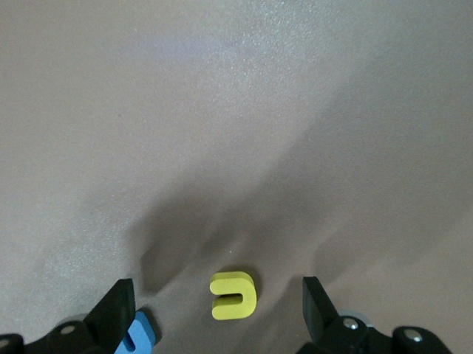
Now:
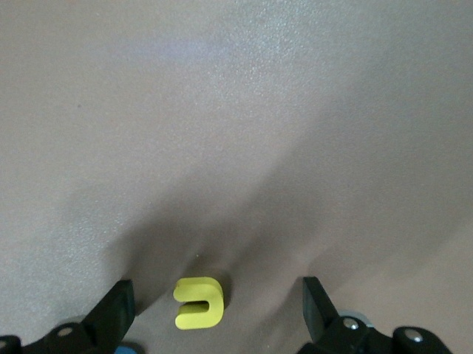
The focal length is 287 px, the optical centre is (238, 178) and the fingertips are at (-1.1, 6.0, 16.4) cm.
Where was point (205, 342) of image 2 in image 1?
[238, 331]
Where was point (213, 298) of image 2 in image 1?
[247, 291]
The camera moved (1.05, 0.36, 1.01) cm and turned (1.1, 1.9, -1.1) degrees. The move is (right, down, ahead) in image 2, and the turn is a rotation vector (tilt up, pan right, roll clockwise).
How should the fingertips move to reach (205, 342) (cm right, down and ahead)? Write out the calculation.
Match in image 1: (238, 331)
Lens distortion: small
Corrected for the turn = (238, 331) rotated by (-1.1, -1.9, 1.1) degrees = (225, 338)
Parallax in x = 225 − 205 = 20 px
Pixels from centre = 225 − 238 = -13 px
Depth = (focal length × move right − pixels from centre × move ahead) ÷ parallax = (287 × 1.05 − (-13) × 1.01) ÷ 20 = (301.35 − (-13.13)) ÷ 20 = 314.48 ÷ 20 = 15.7 cm
Right of the camera = (x − centre x) × depth ÷ focal length = (205 − 238) × 15.7 ÷ 287 = -1.8 cm
Down from the camera = (y − centre y) × depth ÷ focal length = (342 − 178) × 15.7 ÷ 287 = 9.0 cm
Offset = (right, down, depth) − fingertips = (-1.8, 9.0, 15.7) − (-1.1, 6.0, 16.4) = (-0.7, 3.0, -0.7) cm
Between the fingers? no
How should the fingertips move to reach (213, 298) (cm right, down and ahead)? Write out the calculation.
Match in image 1: (247, 291)
Lens distortion: small
Corrected for the turn = (247, 291) rotated by (-1.1, -1.9, 1.1) degrees = (235, 297)
Parallax in x = 235 − 213 = 22 px
Pixels from centre = 235 − 238 = -3 px
Depth = (focal length × move right − pixels from centre × move ahead) ÷ parallax = (287 × 1.05 − (-3) × 1.01) ÷ 22 = (301.35 − (-3.03)) ÷ 22 = 304.38 ÷ 22 = 13.8 cm
Right of the camera = (x − centre x) × depth ÷ focal length = (213 − 238) × 13.8 ÷ 287 = -1.2 cm
Down from the camera = (y − centre y) × depth ÷ focal length = (298 − 178) × 13.8 ÷ 287 = 5.8 cm
Offset = (right, down, depth) − fingertips = (-1.2, 5.8, 13.8) − (-1.1, 6.0, 16.4) = (-0.1, -0.2, -2.6) cm
Between the fingers? maybe
